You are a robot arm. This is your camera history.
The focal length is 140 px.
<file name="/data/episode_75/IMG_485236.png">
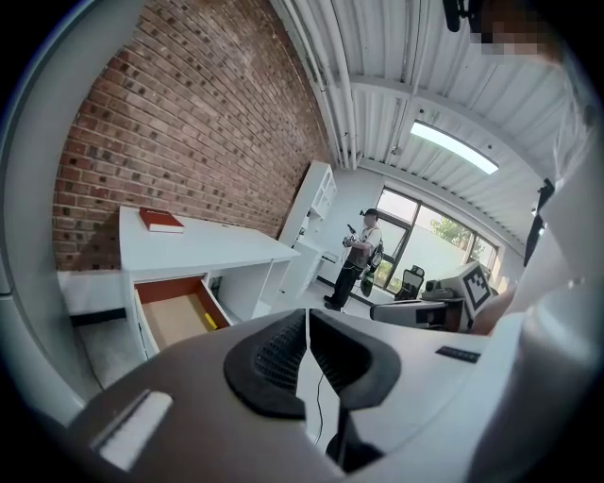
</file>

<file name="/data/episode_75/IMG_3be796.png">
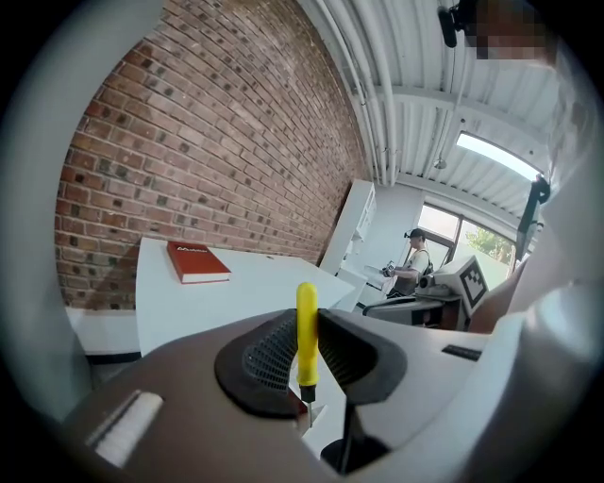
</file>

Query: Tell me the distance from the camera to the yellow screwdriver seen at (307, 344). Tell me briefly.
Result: 9.9 cm from the camera.
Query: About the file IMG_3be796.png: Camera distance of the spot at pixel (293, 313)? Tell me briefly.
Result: Roughly 10.2 cm.
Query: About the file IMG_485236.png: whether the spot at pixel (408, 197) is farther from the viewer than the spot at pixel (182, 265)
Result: yes
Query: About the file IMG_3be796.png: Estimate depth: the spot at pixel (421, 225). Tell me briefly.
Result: Maybe 252.6 cm.
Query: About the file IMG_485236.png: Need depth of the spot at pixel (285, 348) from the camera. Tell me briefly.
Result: It's roughly 7.3 cm from the lens.
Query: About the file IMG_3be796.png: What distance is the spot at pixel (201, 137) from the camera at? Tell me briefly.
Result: 46.3 cm.
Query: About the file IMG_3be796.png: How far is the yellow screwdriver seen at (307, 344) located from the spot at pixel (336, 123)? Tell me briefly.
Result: I'd say 164.5 cm.
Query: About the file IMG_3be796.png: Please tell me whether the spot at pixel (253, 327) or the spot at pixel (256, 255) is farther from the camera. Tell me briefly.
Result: Farther: the spot at pixel (256, 255)
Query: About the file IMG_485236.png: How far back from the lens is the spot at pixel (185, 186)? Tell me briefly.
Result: That's 74.1 cm.
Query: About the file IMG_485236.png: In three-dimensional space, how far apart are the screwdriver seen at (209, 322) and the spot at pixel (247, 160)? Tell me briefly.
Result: It comes to 119.9 cm.
